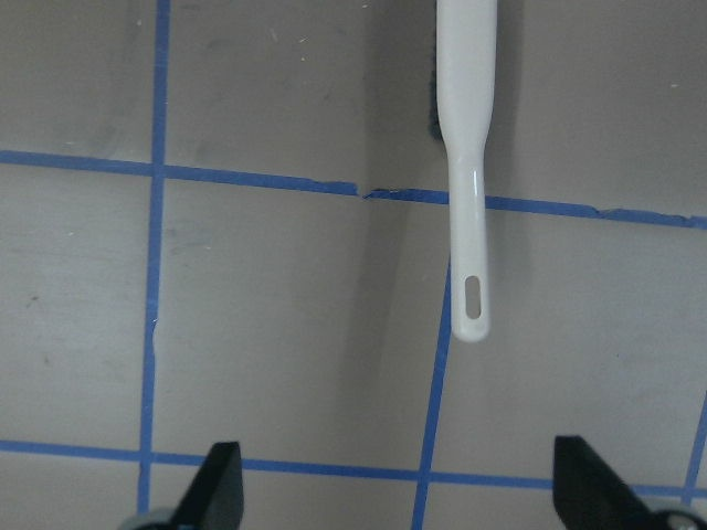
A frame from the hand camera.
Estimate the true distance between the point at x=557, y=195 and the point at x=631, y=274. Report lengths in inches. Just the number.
3.6

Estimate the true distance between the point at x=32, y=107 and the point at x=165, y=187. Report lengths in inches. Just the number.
4.4

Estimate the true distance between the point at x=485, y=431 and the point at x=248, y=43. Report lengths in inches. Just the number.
14.4

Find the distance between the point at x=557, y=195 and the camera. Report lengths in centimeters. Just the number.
40.7

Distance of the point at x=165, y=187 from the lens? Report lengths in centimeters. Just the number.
39.5

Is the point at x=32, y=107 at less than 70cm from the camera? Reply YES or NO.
YES

